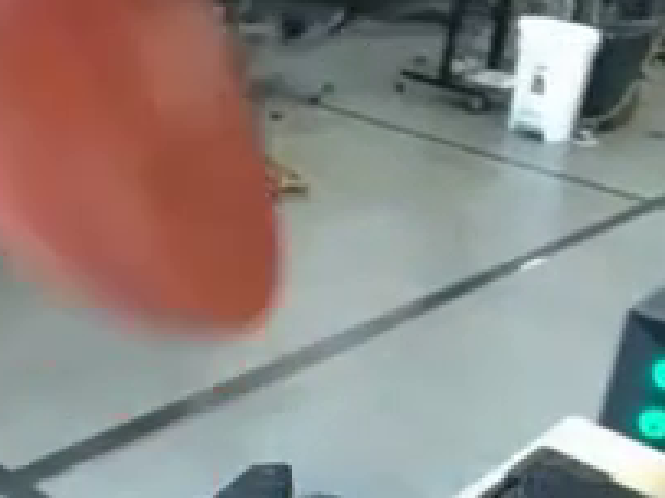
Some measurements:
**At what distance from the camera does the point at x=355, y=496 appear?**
Maybe 2.39m.

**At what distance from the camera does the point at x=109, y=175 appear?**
Maybe 0.30m.

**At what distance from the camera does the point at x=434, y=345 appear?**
Maybe 3.26m.

